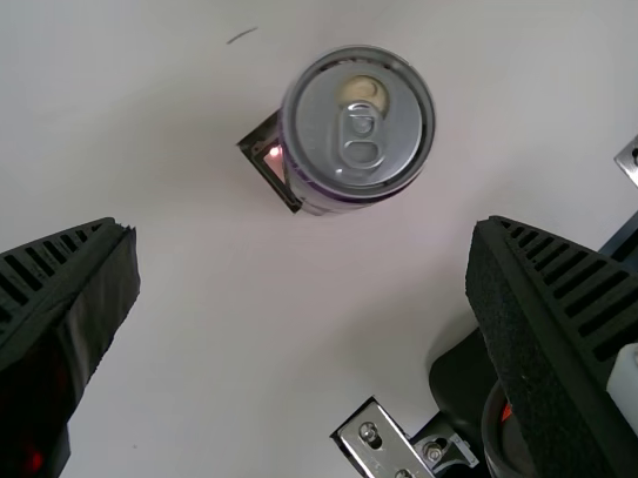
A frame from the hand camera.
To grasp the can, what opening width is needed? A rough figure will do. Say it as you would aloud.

Fifty-six millimetres

